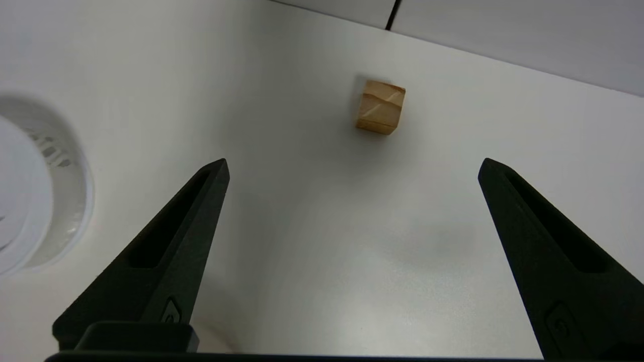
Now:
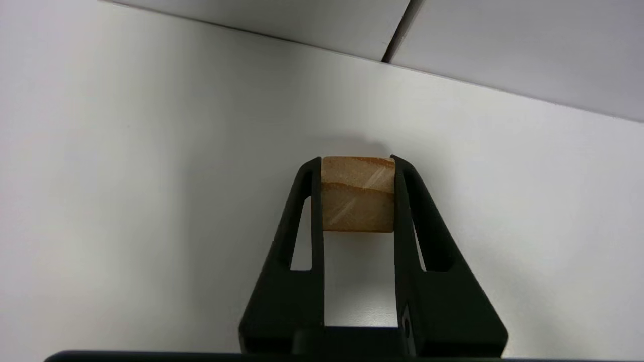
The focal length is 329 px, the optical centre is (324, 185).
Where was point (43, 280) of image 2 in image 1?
[174, 159]
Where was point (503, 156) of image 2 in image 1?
[465, 100]
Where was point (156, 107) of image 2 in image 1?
[243, 58]
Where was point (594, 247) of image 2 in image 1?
[521, 161]
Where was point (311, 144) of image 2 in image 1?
[339, 86]
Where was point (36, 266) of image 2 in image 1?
[170, 151]
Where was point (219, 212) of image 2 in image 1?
[280, 125]
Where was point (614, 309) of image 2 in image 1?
hidden
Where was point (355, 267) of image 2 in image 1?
[363, 163]
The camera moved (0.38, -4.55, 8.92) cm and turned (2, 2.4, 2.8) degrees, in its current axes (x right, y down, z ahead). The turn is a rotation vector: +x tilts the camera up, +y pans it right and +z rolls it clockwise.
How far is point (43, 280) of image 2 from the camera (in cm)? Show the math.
Same point in image 1: (174, 159)
Lens distortion: small
Corrected for the turn = (174, 159) rotated by (-2, -2.4, -2.8) degrees = (156, 178)
Shift in x = 156 - 43 = 113 px
Pixels from centre = 156 - 324 = -168 px
Depth = (focal length * move right - pixels from centre * move ahead) / shift = (329 * 0.38 - (-168) * 8.92) / 113 = (125.02 - (-1498.56)) / 113 = 1623.58 / 113 = 14.4 cm
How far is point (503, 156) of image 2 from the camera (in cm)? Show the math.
Same point in image 1: (465, 100)
Lens distortion: small
Corrected for the turn = (465, 100) rotated by (-2, -2.4, -2.8) degrees = (444, 107)
Shift in x = 444 - 503 = -59 px
Pixels from centre = 444 - 324 = 120 px
Depth = (focal length * move right - pixels from centre * move ahead) / shift = (329 * 0.38 - 120 * 8.92) / (-59) = (125.02 - 1070.4) / (-59) = -945.38 / (-59) = 16.0 cm
